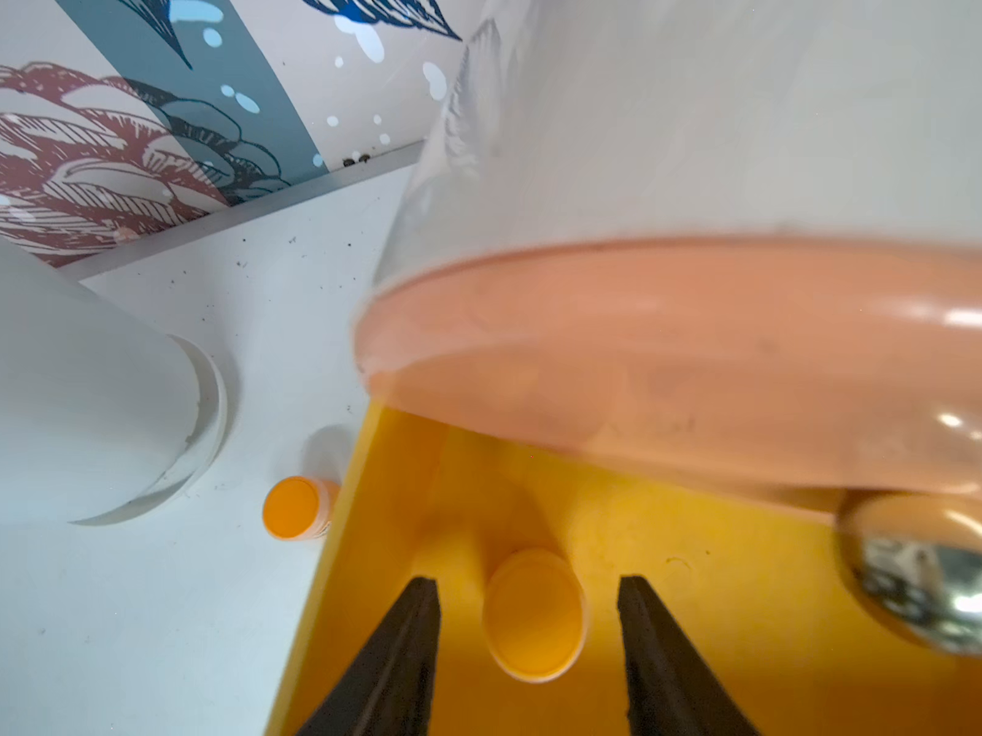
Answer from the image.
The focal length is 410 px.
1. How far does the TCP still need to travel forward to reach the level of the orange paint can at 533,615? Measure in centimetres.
1.9 centimetres from the fingertips.
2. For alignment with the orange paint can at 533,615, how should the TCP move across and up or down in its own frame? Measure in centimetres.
Move the gripper 0.1 centimetres right and 3.7 centimetres down.
